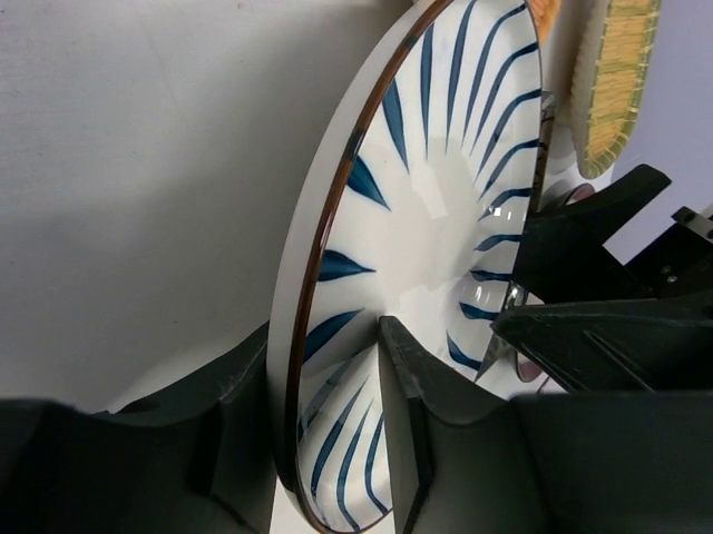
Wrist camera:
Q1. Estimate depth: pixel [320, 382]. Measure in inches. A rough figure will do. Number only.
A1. 5

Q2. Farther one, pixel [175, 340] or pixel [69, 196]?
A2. pixel [175, 340]

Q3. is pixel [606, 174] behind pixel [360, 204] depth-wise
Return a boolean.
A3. true

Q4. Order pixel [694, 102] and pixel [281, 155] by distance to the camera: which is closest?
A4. pixel [281, 155]

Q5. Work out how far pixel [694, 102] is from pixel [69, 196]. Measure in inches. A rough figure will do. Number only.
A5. 27

